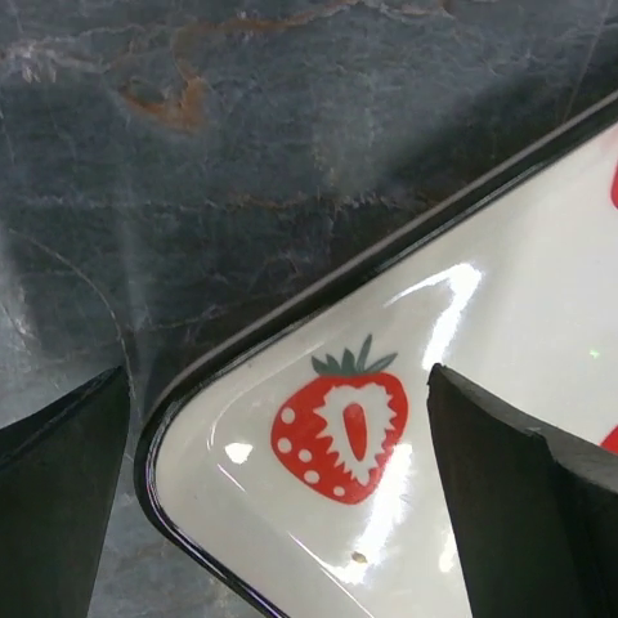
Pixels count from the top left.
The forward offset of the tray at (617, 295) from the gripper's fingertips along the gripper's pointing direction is 4 centimetres.
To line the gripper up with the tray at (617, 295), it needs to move 11 centimetres right.
